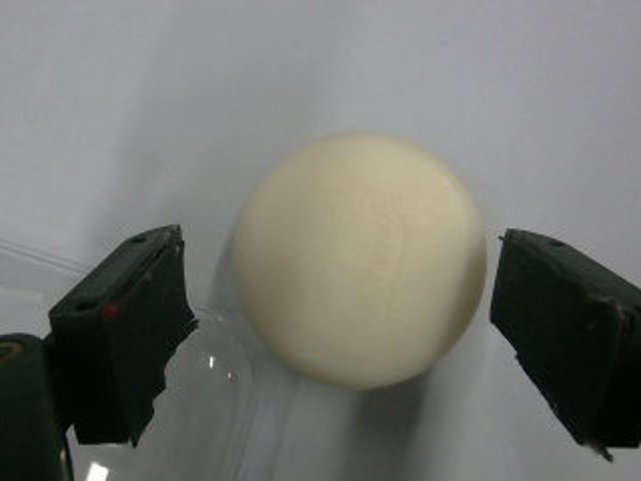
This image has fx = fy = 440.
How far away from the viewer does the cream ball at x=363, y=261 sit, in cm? 10.6 centimeters
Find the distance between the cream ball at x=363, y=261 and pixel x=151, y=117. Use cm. 10.0 centimeters
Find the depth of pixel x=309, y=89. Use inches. 6.0 inches
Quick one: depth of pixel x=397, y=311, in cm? 10.5 centimeters
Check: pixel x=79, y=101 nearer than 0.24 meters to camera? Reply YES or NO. YES
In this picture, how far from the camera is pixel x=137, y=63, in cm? 15.8 centimeters
